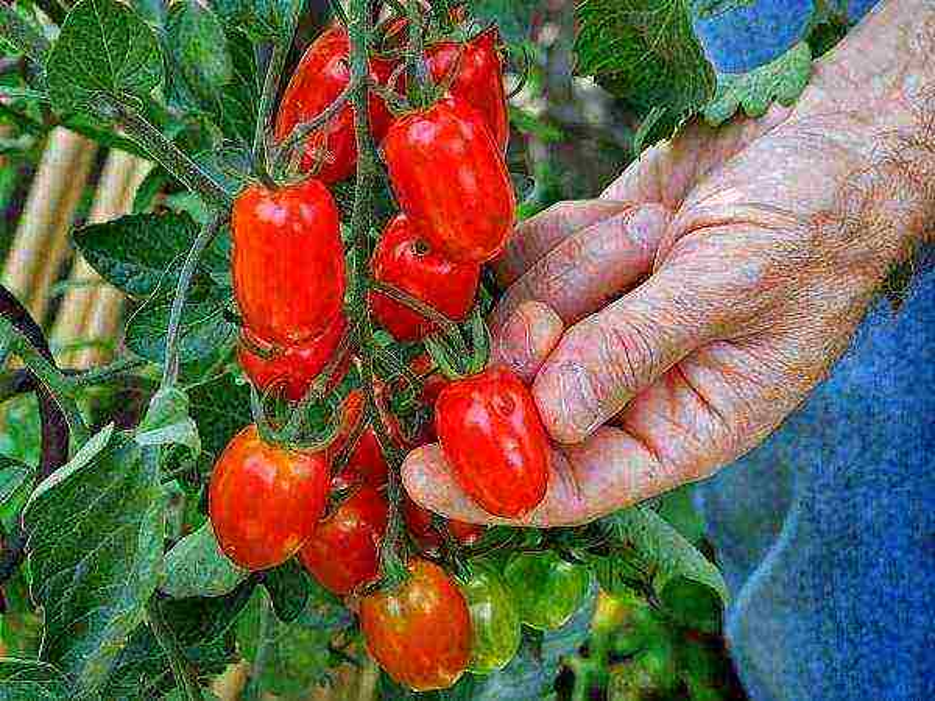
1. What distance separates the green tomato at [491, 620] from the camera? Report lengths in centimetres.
~76.7 centimetres
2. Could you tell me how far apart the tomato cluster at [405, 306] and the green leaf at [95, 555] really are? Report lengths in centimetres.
~12.8 centimetres
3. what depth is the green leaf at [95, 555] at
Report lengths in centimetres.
~64.1 centimetres
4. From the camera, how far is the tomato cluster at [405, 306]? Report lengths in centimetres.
~67.6 centimetres
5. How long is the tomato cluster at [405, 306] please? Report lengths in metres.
~0.209 metres
